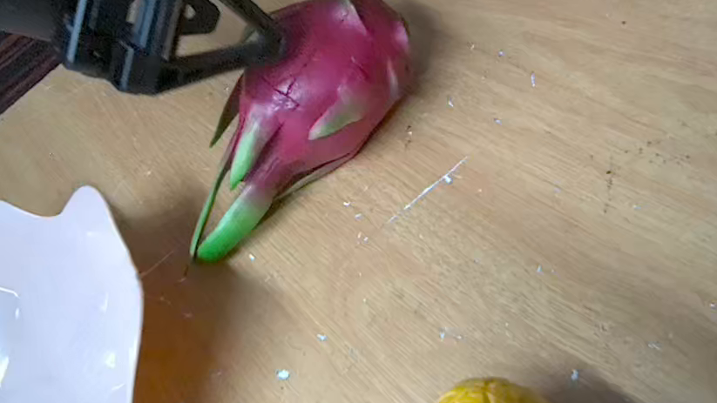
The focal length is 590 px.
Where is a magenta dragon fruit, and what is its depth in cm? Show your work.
Pixel: (307, 105)
Opposite edges: (235, 84), (338, 166)
Size in pixels = sqrt((338 - 235)**2 + (166 - 84)**2) = 132 px
Real size ~ 7.7 cm
Distance from the camera = focal length * real size / size in pixels = 590 * 7.7 / 132 = 34.4 cm
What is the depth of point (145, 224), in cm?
40.5
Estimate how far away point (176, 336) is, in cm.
33.3
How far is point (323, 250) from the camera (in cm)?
33.3
